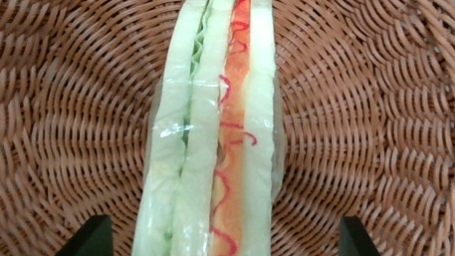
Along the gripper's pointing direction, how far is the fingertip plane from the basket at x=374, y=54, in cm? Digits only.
7.3

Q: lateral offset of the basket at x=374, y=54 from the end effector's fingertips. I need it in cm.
right: 8.1

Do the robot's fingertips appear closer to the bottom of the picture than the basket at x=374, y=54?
yes

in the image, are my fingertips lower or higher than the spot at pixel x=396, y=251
higher

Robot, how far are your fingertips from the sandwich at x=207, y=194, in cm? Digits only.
3.3

